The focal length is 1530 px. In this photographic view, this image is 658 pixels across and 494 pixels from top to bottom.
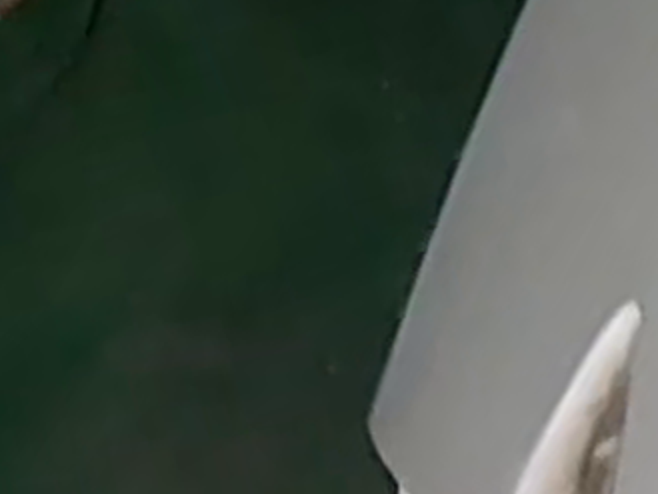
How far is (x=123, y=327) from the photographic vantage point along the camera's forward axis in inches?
56.92

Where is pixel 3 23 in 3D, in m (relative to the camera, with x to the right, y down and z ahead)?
(-0.372, -0.257, 1.724)

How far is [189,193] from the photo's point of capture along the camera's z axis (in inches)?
59.55

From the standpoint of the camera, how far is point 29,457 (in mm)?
1359

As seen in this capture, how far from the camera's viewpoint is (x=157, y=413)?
136.1cm

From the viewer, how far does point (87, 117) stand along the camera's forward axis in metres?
1.61

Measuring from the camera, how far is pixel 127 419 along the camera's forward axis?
1.36 metres

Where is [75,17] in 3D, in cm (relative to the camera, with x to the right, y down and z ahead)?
(-28.9, -26.3, 172.9)

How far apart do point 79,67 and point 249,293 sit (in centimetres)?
39.4

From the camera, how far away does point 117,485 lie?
51.90 inches

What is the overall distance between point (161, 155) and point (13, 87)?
0.23 metres

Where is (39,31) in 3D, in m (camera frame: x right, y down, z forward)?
(-0.328, -0.246, 1.716)

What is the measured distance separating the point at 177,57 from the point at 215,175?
0.603ft

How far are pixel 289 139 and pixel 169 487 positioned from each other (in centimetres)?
39.5

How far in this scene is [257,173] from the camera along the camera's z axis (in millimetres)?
1514

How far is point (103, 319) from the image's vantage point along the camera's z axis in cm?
145.3
